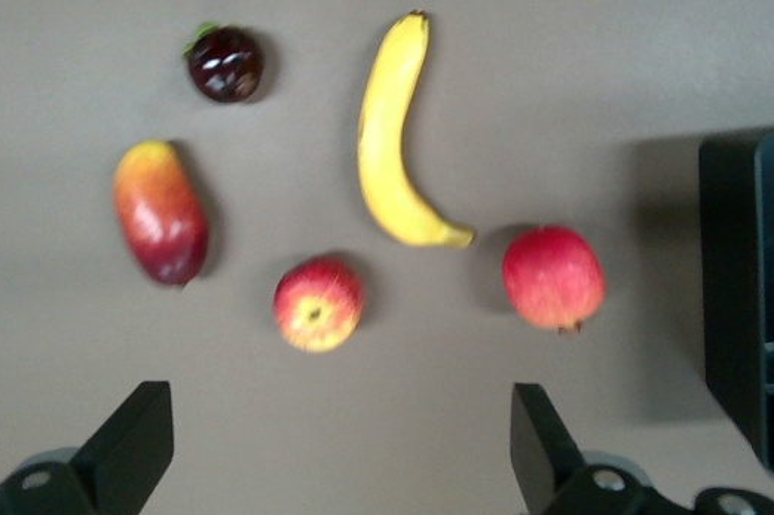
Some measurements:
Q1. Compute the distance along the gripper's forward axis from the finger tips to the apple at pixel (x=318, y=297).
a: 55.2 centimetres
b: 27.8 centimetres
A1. b

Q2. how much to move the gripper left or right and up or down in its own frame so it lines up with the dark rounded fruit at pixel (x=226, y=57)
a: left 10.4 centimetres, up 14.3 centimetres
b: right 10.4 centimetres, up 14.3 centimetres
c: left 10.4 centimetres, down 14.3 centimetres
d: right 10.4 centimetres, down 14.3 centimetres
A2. a

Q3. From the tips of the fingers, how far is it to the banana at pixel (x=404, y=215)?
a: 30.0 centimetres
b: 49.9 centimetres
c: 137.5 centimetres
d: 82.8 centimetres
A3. a

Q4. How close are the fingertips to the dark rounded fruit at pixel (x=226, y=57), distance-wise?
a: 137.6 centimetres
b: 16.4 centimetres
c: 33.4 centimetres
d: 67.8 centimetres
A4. c

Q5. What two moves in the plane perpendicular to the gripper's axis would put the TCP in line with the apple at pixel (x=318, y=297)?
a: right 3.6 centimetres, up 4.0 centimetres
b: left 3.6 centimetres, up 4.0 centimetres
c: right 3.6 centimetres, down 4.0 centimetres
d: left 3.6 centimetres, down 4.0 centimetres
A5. d

